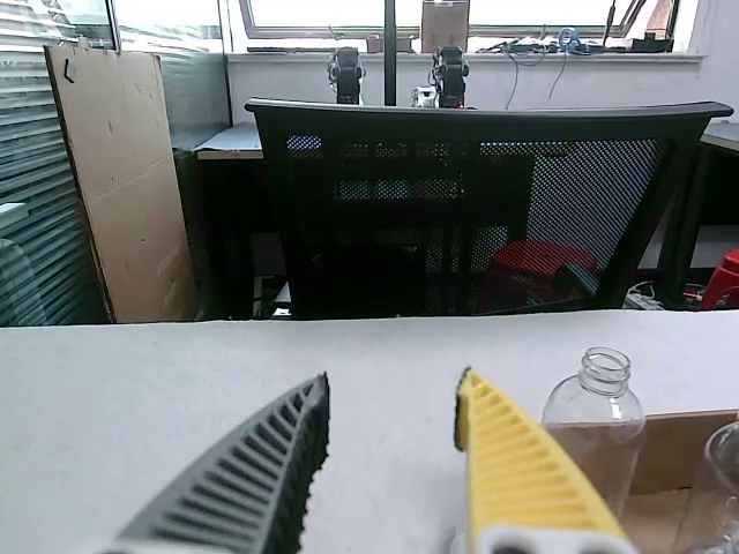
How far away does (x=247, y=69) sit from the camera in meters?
2.053

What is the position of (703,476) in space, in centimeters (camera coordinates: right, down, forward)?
(12.8, 7.7, 20.0)

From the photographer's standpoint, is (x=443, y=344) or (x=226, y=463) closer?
(x=226, y=463)

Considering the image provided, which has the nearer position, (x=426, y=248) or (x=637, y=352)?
(x=637, y=352)

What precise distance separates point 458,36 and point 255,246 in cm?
116.1

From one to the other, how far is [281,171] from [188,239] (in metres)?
0.993

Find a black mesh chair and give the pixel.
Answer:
[485,208]

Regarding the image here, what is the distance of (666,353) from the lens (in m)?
0.434

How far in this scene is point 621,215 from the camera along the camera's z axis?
59.9 cm

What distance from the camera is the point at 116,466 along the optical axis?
324mm

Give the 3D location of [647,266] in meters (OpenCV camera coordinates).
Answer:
(1.258, -0.051, 2.386)

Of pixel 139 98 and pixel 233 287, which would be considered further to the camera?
pixel 233 287

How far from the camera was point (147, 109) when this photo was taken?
48.51 inches

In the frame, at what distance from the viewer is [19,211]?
886 mm

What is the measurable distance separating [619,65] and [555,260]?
1.833 metres

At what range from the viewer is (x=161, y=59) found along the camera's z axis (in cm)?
132.9

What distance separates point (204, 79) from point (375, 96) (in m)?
0.648

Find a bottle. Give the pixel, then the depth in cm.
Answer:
(591, 421), 21.4 cm

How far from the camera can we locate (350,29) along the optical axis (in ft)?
7.111
